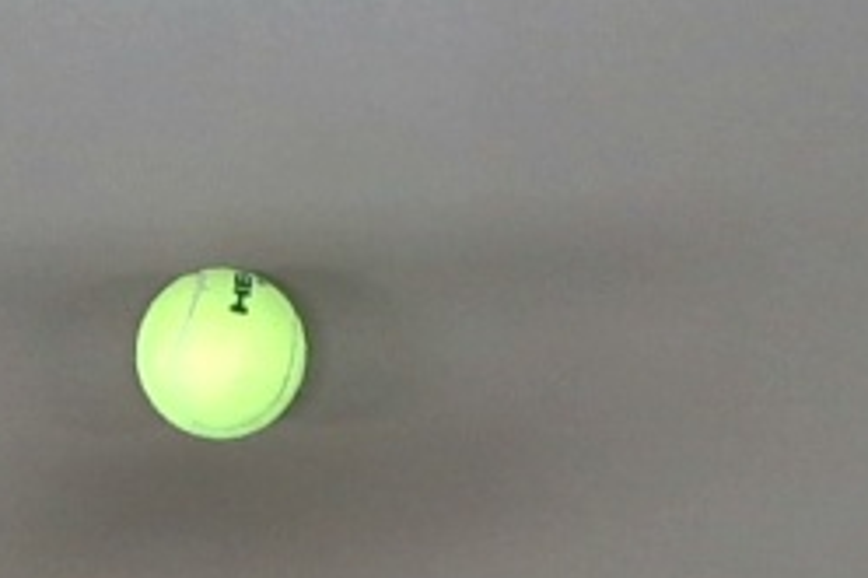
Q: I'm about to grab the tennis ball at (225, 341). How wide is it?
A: 6.2 centimetres
